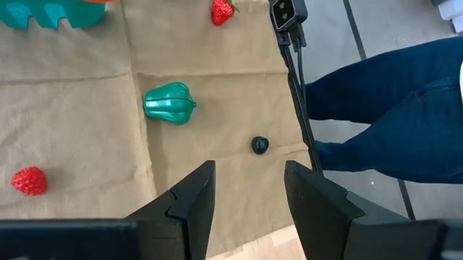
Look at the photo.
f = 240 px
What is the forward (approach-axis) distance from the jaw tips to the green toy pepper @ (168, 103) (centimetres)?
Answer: Roughly 16.0 centimetres
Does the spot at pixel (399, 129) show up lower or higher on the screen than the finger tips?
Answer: Higher
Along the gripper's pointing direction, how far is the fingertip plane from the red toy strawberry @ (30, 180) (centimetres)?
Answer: Roughly 8.6 centimetres
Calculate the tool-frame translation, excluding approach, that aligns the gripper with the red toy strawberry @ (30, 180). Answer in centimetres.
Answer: 19.5 centimetres to the left / 5.8 centimetres down
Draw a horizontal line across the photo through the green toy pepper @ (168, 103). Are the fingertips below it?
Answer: Yes
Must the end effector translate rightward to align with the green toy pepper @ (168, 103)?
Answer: No
